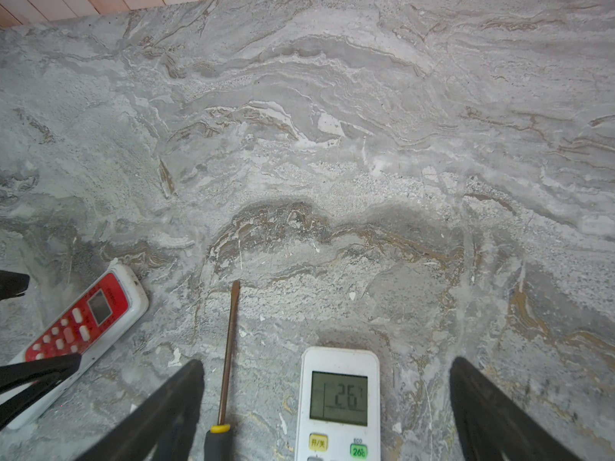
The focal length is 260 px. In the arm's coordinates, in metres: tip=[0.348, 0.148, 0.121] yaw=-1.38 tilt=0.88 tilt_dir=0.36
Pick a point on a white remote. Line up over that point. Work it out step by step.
White remote: pixel (338, 398)
Spot straight below the gripper: (348, 357)
Error right in the image ≈ -0.008 m
Error up in the image ≈ -0.024 m
Image right, in the arm's axes = (cos(yaw), sin(yaw)) = (cos(-1.38), sin(-1.38)) = (0.190, -0.982)
Image up, in the arm's axes = (-sin(yaw), cos(yaw)) = (0.982, 0.190)
Move = error right * image right + error up * image up = -0.008 * (0.190, -0.982) + (-0.024) * (0.982, 0.190) = (-0.025, 0.003) m
Target = tip + move = (0.348, 0.148) + (-0.025, 0.003) = (0.323, 0.151) m
Distance to move = sqrt((-0.025)^2 + 0.003^2) = 0.025 m
Lined up to begin with (within 0.02 m)? 0.025 >= 0.02, so no
